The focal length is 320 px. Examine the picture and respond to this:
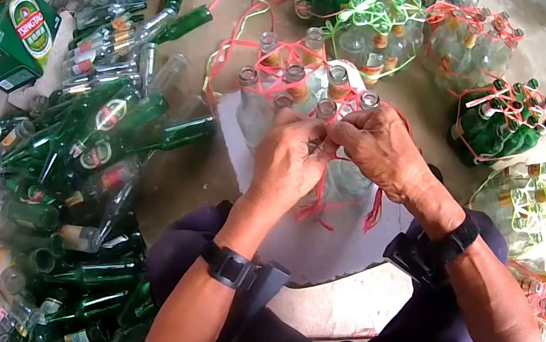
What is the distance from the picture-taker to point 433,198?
0.26 m

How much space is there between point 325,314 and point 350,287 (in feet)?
0.32

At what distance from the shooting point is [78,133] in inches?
29.82

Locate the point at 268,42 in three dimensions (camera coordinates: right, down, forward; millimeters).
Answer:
(-7, -189, 445)

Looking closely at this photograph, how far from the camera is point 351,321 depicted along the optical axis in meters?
0.76

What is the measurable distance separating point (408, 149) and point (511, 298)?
18.0 cm

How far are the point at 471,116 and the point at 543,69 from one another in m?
0.65

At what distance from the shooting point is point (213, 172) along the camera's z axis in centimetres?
94.0

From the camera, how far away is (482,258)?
0.25 m

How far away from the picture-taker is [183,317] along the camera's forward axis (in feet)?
0.98

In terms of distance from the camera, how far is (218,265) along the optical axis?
316 millimetres

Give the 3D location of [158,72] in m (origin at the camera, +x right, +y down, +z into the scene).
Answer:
(-0.367, -0.333, 0.978)

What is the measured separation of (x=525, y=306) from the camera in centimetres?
22.5

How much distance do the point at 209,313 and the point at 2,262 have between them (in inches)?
24.72

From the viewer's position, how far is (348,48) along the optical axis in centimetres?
79.3

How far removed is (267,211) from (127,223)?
0.66 metres

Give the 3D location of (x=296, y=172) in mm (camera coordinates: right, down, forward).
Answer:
(25, 2, 340)

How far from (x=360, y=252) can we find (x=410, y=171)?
0.36 m
